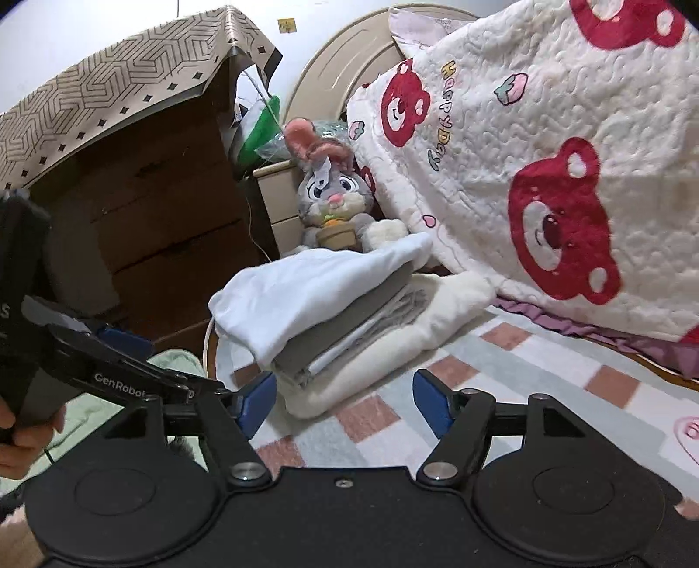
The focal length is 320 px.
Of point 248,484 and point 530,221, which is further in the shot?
point 530,221

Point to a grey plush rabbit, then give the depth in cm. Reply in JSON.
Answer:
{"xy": [336, 205], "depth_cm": 76.2}

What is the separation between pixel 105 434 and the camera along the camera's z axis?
6.1 centimetres

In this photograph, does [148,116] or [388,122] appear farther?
[388,122]

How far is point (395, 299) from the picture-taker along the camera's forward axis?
1.563ft

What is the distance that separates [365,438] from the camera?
14.62 inches

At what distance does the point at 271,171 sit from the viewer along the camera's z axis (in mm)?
848

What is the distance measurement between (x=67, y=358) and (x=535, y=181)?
566 mm

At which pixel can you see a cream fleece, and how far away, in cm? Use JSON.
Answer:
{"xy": [393, 358], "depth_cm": 45.6}

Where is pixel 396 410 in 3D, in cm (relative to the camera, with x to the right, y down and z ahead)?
(6.7, 14.2, 40.3)

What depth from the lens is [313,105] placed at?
105.7 centimetres

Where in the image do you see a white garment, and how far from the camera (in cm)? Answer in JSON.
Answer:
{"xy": [315, 288], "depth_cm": 39.7}

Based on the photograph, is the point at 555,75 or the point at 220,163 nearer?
the point at 555,75

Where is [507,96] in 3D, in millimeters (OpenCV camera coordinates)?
(261, -328, 398)

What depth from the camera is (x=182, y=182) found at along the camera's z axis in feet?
1.888

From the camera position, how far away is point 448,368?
0.451 m

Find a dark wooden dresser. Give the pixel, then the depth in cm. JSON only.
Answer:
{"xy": [153, 209], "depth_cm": 56.8}

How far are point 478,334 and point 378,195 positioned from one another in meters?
0.480

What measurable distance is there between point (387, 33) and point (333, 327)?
4.367 feet

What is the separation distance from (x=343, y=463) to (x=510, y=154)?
51.6 centimetres

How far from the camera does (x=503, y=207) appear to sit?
0.504 metres
